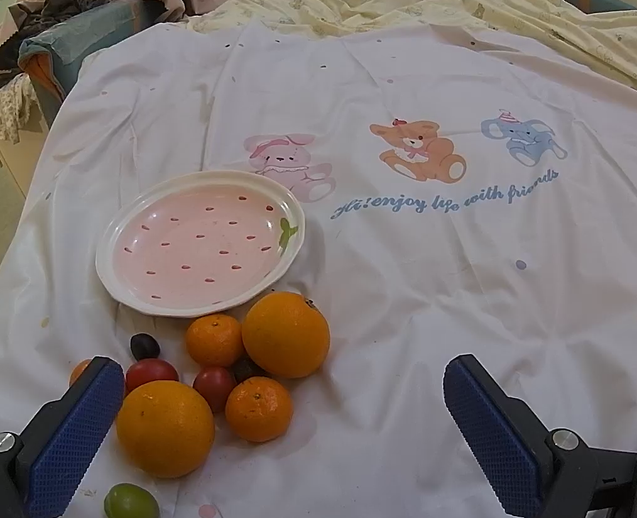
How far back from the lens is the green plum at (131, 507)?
0.167 meters from the camera.
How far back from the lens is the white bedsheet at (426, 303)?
0.300 meters from the camera.
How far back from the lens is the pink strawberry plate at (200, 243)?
0.368 meters from the camera.
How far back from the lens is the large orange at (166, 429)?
0.194 meters from the camera.
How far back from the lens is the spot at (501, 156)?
0.425 meters from the camera.
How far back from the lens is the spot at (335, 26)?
0.868 meters from the camera.
